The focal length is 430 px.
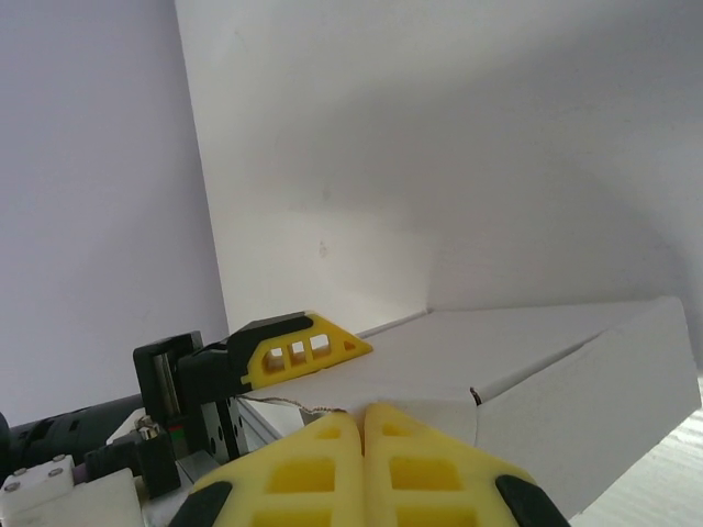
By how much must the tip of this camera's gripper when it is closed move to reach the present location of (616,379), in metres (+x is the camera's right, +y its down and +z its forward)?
(0.082, 0.001, 0.040)

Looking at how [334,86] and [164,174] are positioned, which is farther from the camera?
[164,174]

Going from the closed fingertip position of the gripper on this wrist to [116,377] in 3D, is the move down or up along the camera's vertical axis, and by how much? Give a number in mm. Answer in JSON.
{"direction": "down", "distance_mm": 130}

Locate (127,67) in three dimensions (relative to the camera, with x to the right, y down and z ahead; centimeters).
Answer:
(-31.3, -27.2, 59.0)

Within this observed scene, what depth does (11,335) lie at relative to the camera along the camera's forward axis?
0.54 meters

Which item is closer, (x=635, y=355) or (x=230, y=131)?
(x=635, y=355)

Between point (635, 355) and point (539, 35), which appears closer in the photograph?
point (635, 355)

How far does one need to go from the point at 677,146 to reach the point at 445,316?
135 mm

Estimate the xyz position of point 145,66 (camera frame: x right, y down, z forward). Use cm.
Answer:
(-29.5, -27.9, 60.1)

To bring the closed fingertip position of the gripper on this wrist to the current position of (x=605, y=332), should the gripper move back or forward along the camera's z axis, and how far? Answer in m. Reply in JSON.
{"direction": "forward", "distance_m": 0.040}

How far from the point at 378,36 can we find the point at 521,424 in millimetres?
241

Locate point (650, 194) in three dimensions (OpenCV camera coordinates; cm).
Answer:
(11.0, -2.5, 15.8)

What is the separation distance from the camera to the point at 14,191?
532 millimetres

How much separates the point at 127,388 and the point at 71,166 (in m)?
0.32

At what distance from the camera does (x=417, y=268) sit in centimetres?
27.7

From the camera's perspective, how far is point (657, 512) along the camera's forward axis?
0.18m

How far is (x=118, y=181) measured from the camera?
0.59 meters

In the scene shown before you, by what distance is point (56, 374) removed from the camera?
576 millimetres

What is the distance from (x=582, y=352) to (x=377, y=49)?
22.2cm

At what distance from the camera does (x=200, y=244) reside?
2.191ft

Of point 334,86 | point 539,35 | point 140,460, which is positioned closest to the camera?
point 140,460

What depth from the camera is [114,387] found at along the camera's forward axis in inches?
24.35

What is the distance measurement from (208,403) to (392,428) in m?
0.12

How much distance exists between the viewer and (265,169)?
0.46 metres

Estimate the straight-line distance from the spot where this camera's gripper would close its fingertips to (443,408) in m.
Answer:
0.03

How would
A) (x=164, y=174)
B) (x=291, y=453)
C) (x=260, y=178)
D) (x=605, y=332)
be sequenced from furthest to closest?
(x=164, y=174) → (x=260, y=178) → (x=605, y=332) → (x=291, y=453)

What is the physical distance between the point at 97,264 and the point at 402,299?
1.604ft
